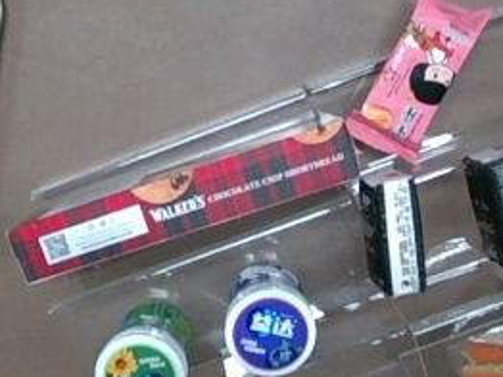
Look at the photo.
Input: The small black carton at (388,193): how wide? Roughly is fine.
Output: Approximately 4 cm.
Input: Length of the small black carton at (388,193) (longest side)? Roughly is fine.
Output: Approximately 8 cm.
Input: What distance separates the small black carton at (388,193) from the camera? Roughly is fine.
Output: Approximately 46 cm.
